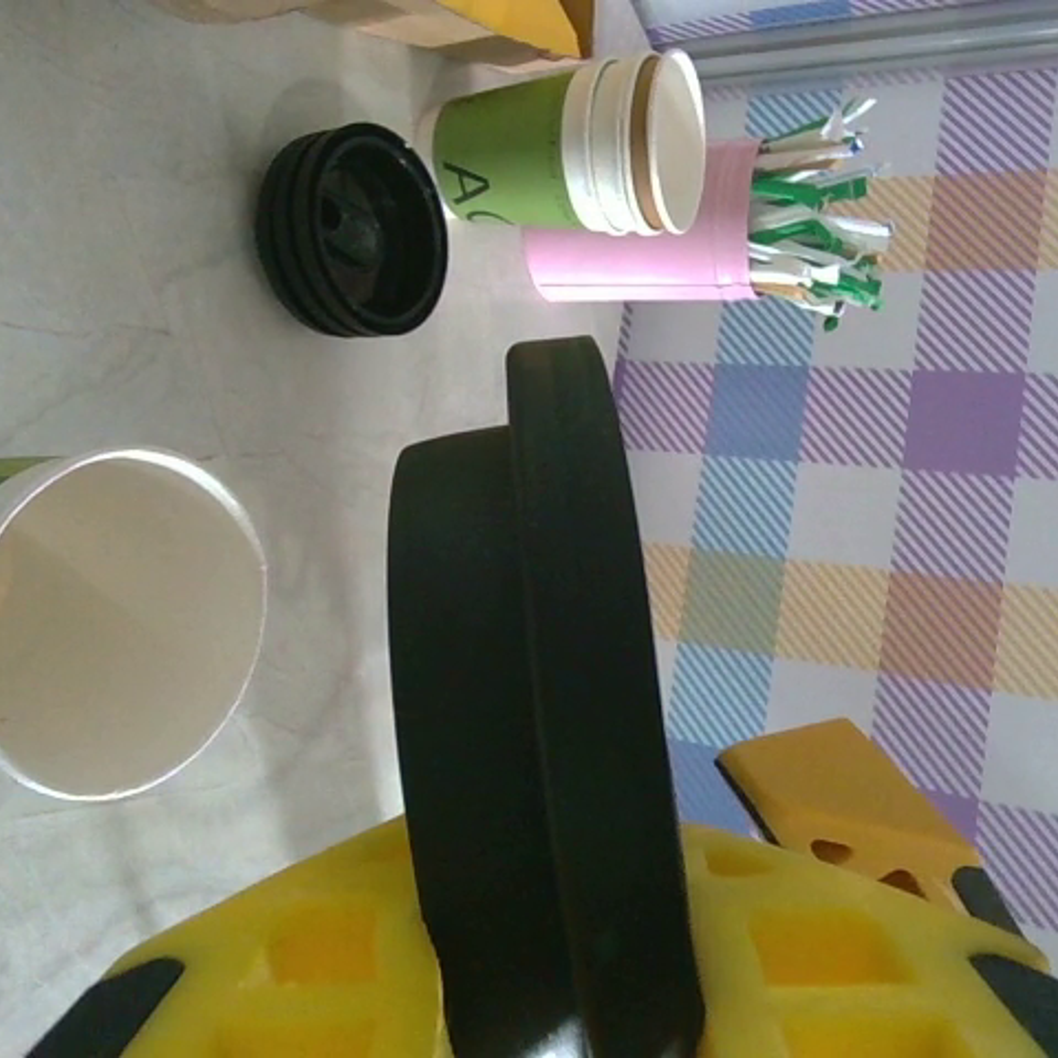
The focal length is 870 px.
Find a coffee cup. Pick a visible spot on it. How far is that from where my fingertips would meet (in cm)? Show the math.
Where the fingertips would meet: pixel (567, 859), depth ~ 9.3 cm
Coffee cup: pixel (89, 618), depth ~ 26.5 cm
Ahead = object depth - fingertip depth = 26.5 - 9.3 = 17.2 cm
Right of the fingertips ~ -14.6 cm
Down from the fingertips ~ -0.9 cm
Straight-line distance = sqrt(ahead**2 + right**2 + down**2) = sqrt(17.2**2 + (-14.6)**2 + (-0.9)**2) = 22.6 cm
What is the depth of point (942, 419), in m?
0.73
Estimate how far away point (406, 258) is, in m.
0.41
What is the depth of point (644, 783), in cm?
6.2
